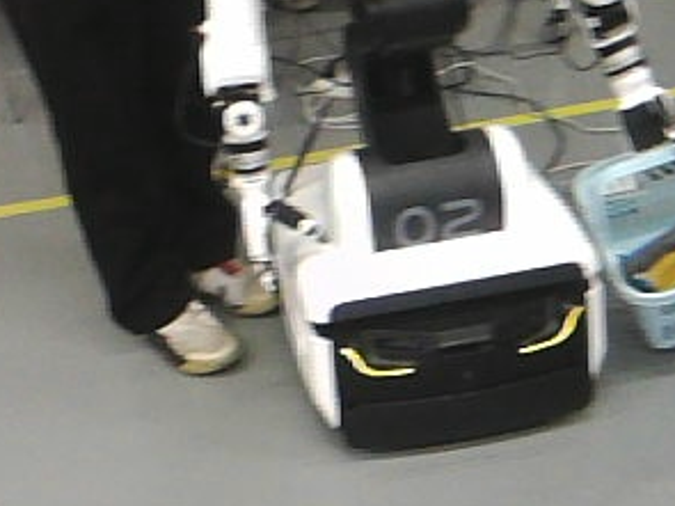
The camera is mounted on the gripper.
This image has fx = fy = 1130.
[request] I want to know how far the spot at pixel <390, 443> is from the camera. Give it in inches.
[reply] 64.0 inches
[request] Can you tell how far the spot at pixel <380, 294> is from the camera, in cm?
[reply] 155.4 centimetres
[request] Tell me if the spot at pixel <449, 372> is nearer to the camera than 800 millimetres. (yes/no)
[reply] No
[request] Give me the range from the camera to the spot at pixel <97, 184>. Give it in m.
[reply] 1.745 metres
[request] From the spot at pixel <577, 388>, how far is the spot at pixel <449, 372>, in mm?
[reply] 205 millimetres
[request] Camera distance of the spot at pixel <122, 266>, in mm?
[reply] 1834 millimetres
